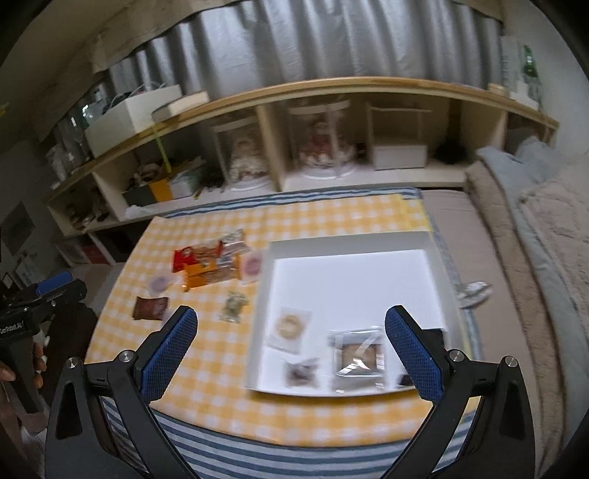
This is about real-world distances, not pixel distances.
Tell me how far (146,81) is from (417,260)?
1.101 meters

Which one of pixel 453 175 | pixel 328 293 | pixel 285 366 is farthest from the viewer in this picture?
pixel 453 175

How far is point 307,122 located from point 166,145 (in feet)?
1.944

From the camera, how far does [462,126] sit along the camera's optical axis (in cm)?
56.1

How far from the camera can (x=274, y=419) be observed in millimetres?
239

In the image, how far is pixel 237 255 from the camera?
0.455 meters

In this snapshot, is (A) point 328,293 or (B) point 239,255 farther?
(B) point 239,255

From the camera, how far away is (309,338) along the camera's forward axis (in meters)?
0.323

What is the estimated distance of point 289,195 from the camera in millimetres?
572

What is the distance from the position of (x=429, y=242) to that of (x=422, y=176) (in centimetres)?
28.5

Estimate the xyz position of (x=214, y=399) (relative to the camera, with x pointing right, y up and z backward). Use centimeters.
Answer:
(-11.4, -23.9, -26.7)

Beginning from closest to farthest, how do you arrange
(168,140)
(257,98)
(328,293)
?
(328,293), (257,98), (168,140)

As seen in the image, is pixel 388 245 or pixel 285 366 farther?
pixel 388 245

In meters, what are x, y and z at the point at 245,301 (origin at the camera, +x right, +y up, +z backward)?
(-0.080, -0.108, -0.392)

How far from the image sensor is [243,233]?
492mm

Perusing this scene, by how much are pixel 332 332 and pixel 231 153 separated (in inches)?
21.52

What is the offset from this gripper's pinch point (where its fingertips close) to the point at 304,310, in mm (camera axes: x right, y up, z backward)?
(23, -77, -230)

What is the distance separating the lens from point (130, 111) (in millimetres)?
435

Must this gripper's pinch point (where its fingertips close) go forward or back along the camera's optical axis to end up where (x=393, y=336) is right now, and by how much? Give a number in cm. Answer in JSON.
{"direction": "back", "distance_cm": 3.7}

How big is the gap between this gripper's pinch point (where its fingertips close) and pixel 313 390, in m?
0.221

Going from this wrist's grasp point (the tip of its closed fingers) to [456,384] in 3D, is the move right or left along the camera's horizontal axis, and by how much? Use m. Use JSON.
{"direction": "right", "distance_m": 0.052}

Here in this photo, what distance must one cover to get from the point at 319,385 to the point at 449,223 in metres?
0.450

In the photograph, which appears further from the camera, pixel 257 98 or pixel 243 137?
pixel 243 137

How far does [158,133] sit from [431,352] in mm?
678

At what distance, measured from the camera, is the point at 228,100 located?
1.437ft

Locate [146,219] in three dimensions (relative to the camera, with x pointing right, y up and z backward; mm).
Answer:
(-520, 78, -702)

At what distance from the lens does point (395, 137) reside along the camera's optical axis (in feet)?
1.915
